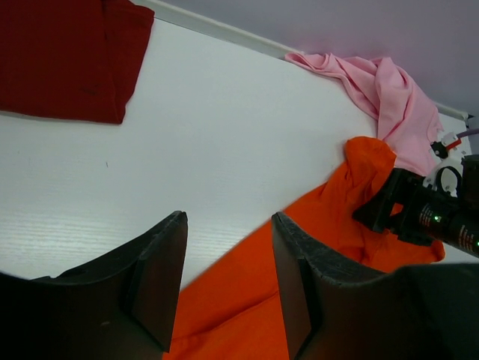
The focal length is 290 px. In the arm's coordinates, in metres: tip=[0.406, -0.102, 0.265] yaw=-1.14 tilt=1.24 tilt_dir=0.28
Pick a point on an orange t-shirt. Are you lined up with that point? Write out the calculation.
Orange t-shirt: at (228, 313)
Spot straight below the gripper: (155, 254)
Gap right in the picture ≈ 0.100 m
Gap up in the picture ≈ -0.071 m
Picture right, in the arm's axes = (cos(yaw), sin(yaw)) = (cos(-1.14), sin(-1.14)) = (0.418, -0.909)
Picture up, in the arm's axes = (-sin(yaw), cos(yaw)) = (0.909, 0.418)
Move = gap right × picture right + gap up × picture up = 0.100 × (0.418, -0.909) + (-0.071) × (0.909, 0.418) = (-0.023, -0.121) m
Goal = tip + move = (0.406, -0.102) + (-0.023, -0.121) = (0.383, -0.223) m
Length of the move = √((-0.023)² + (-0.121)²) = 0.123 m
Lined up (within 0.02 m)? 0.123 ≥ 0.02, so no
